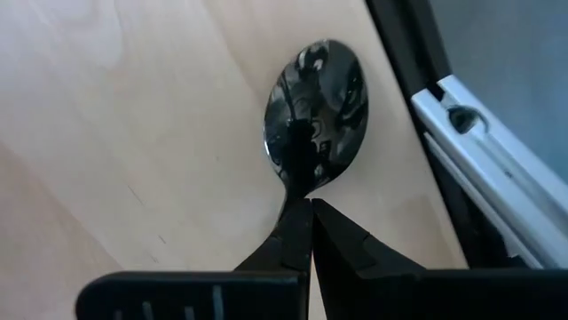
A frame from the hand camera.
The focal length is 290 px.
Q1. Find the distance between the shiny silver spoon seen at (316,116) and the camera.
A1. About 11.3 centimeters from the camera.

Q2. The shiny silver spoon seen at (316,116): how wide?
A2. Around 4.3 centimeters across.

